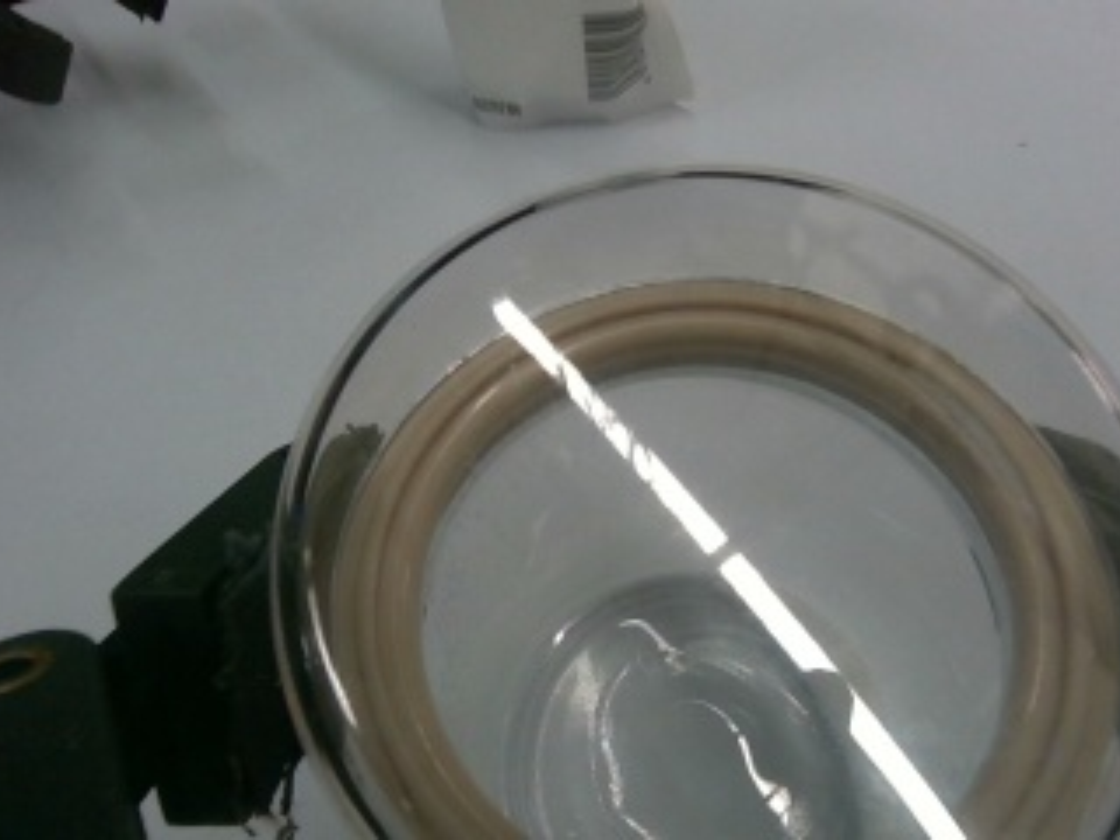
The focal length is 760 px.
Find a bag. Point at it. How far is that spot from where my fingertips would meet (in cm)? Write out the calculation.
Where the fingertips would meet: at (689, 463), depth ≈ 11.2 cm
Bag: at (565, 54), depth ≈ 24.8 cm
Ahead = object depth − fingertip depth = 24.8 − 11.2 = 13.6 cm
Right of the fingertips ≈ -3.0 cm
Down from the fingertips ≈ -12.6 cm
Total distance = √(ahead² + right² + down²) = √(13.6² + (-3.0)² + (-12.6)²) = 18.8 cm
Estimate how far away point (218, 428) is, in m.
0.207
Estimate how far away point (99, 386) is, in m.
0.218
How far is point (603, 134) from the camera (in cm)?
27.1
